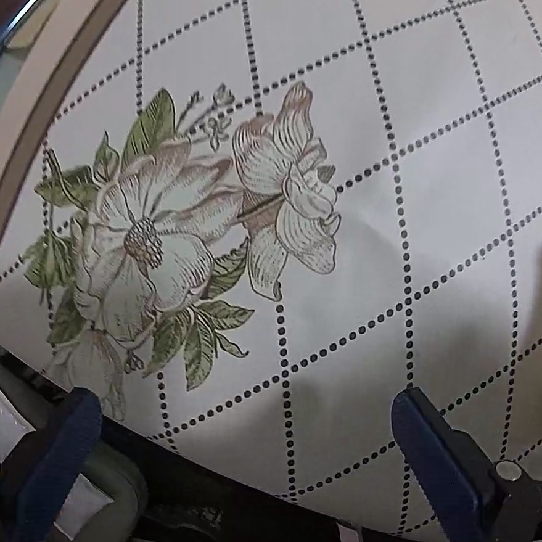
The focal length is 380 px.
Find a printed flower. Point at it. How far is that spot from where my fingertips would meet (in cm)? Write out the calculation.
Where the fingertips would meet: at (243, 380), depth: about 13.1 cm
Printed flower: at (284, 174), depth: about 15.8 cm
Forward = object depth - fingertip depth = 15.8 - 13.1 = 2.7 cm
Right of the fingertips: about 1.8 cm
Down from the fingertips: about -8.1 cm
Straight-line distance = sqrt(forward^2 + right^2 + down^2) = sqrt(2.7^2 + 1.8^2 + (-8.1)^2) = 8.7 cm
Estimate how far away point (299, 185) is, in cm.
15.8
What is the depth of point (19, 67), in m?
0.18
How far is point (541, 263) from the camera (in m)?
0.14
